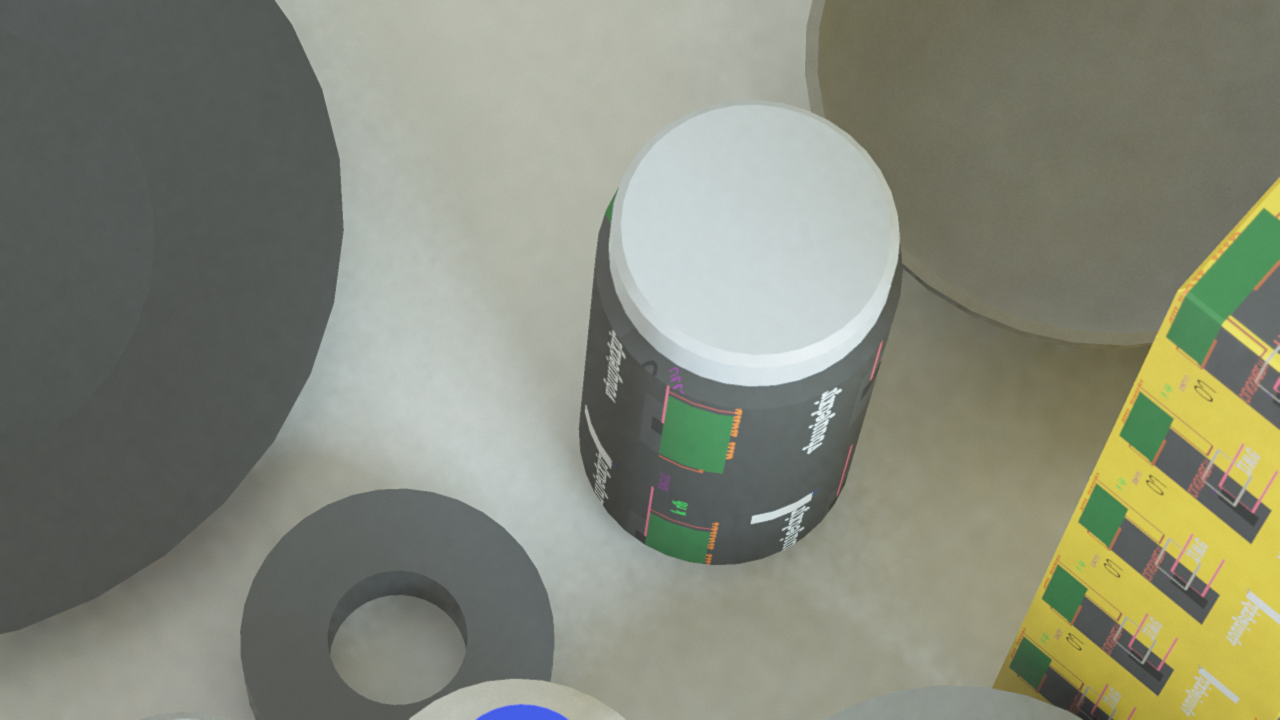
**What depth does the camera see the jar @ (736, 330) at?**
825 mm.

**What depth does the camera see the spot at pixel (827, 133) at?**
841 mm.

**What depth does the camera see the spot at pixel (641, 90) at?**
989 mm.

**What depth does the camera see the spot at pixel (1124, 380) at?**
968 mm.

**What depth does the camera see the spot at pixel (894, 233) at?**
835 mm.

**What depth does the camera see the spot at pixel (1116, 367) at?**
969 mm.

